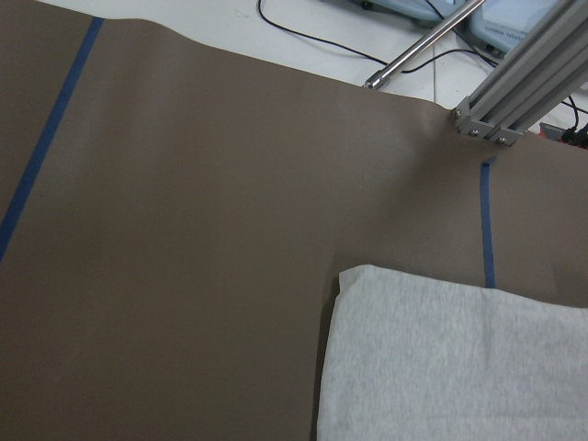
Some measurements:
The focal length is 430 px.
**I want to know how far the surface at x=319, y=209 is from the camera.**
It's about 37.0 cm away.

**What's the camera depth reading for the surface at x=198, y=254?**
The depth is 33.1 cm.

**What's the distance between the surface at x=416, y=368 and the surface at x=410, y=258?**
Roughly 9.2 cm in a straight line.

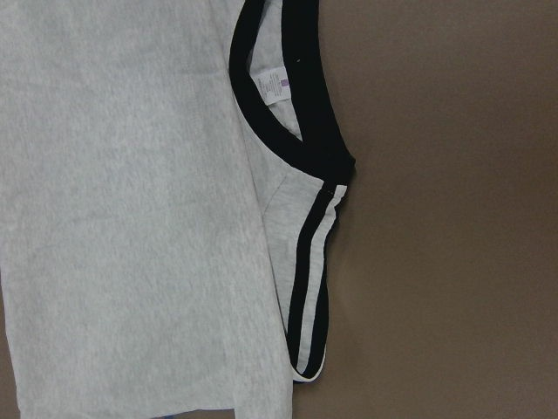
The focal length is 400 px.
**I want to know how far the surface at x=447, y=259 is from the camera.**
It's about 28.0 cm away.

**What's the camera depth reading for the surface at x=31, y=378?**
The depth is 40.2 cm.

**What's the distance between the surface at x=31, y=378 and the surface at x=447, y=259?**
Roughly 40.8 cm in a straight line.

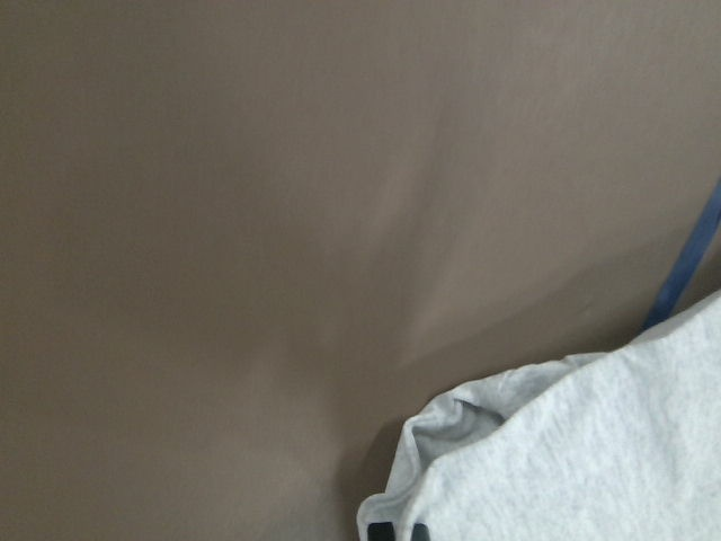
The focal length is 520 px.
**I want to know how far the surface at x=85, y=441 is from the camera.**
It's about 17.3 cm away.

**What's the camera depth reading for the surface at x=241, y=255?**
The depth is 17.8 cm.

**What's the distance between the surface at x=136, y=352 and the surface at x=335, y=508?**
Roughly 8.9 cm in a straight line.

